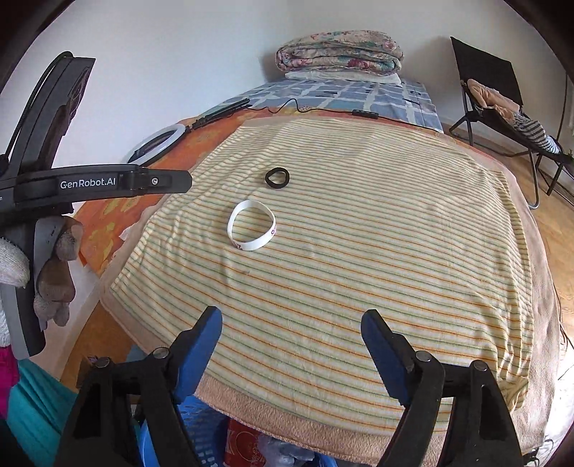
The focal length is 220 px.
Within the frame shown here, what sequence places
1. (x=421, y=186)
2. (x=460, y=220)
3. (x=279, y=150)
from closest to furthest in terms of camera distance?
(x=460, y=220) → (x=421, y=186) → (x=279, y=150)

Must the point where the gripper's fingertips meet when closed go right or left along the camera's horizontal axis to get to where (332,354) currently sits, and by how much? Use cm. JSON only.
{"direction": "right", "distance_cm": 3.5}

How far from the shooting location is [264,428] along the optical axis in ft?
0.456

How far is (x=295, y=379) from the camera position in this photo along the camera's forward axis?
156 millimetres

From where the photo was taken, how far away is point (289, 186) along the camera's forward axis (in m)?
0.293

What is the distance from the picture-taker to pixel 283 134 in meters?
0.388

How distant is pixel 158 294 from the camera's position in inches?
8.73

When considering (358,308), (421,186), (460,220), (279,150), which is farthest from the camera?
(279,150)

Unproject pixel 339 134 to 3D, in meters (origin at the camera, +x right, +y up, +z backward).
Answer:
(0.095, 0.216, -0.369)

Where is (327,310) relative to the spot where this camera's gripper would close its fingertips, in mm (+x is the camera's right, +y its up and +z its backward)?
(32, -17, -58)

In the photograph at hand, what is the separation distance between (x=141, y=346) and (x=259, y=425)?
6.13 inches

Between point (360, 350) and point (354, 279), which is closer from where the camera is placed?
point (360, 350)

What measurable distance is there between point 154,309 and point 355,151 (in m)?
0.366

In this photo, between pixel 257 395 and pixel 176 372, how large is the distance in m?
0.116

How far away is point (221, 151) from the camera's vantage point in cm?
40.7

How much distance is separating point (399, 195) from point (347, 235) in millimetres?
100

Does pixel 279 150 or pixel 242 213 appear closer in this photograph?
pixel 242 213

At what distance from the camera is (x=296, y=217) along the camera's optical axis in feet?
0.844

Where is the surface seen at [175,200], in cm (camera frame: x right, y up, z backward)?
(-18.0, 7.8, -31.3)

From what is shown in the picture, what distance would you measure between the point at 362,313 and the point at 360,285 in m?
0.027

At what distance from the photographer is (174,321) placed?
199 millimetres

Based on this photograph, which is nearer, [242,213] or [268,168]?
[242,213]

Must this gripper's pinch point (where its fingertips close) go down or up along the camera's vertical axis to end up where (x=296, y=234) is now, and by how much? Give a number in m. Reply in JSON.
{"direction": "up", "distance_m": 0.053}

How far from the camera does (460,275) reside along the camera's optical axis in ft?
0.593

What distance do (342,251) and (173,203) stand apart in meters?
0.263

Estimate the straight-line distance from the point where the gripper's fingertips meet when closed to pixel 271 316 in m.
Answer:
0.069

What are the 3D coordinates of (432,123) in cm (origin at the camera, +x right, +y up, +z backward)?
(43.9, 38.5, -48.7)
